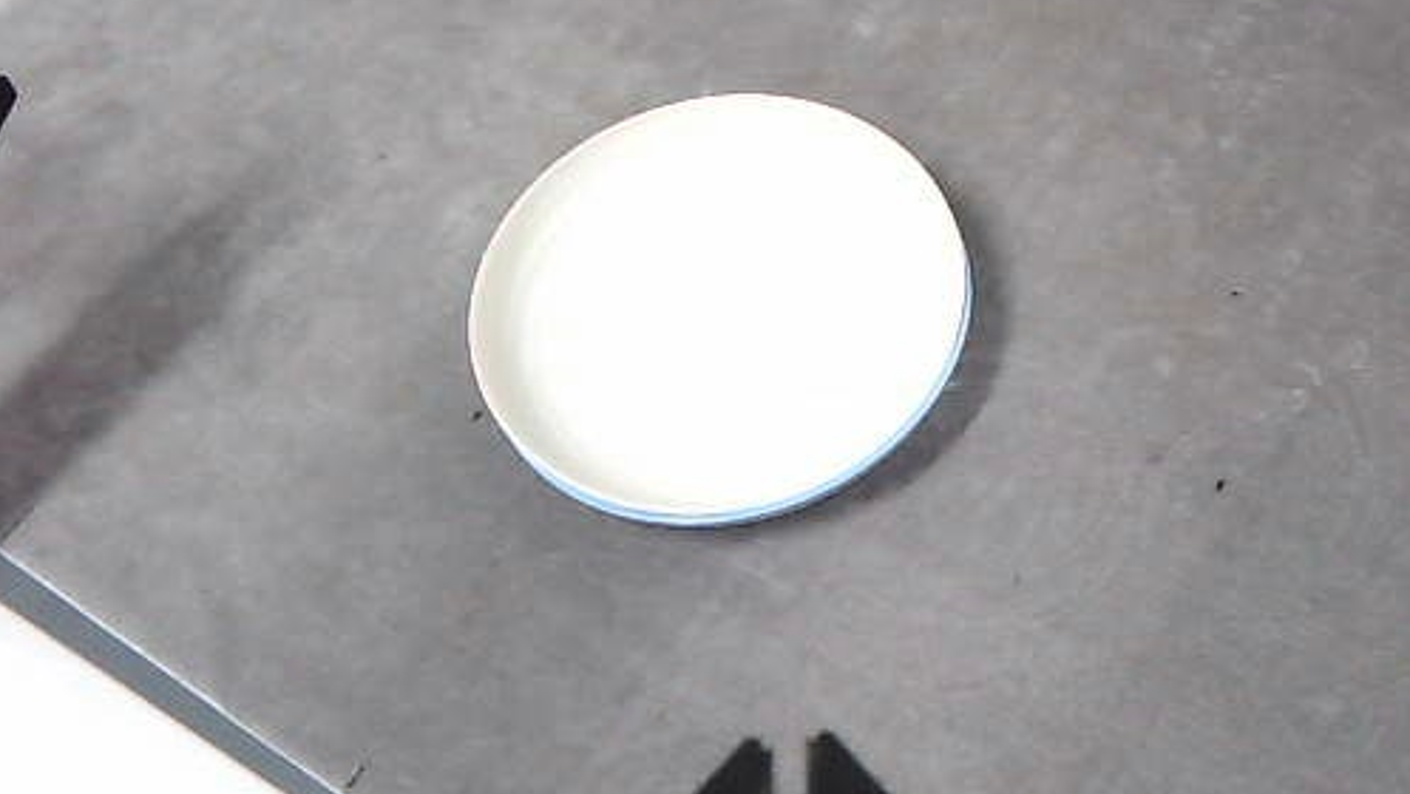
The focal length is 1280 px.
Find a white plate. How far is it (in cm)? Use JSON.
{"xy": [710, 296], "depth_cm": 54.0}
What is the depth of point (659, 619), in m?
0.476
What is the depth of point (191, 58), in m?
0.709
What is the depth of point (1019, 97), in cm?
57.9
